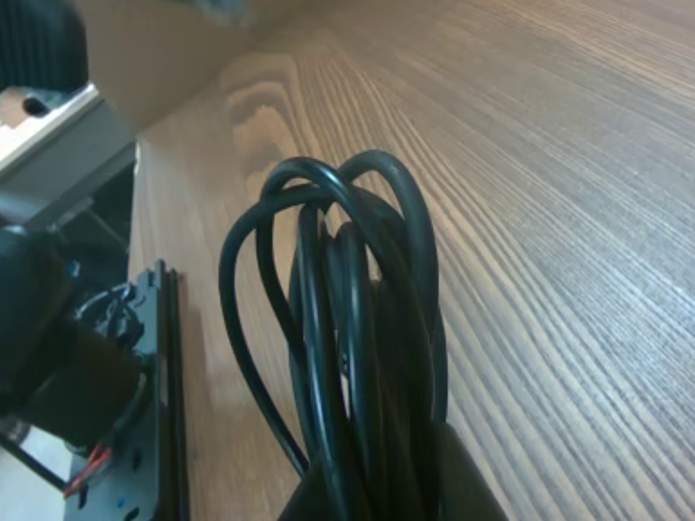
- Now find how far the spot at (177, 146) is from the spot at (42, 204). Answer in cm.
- roughly 165.1 centimetres
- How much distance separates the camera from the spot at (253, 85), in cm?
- That's 70.1 centimetres.
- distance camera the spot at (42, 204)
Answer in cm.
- Approximately 212.5 centimetres.
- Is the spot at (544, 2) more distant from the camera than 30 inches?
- no
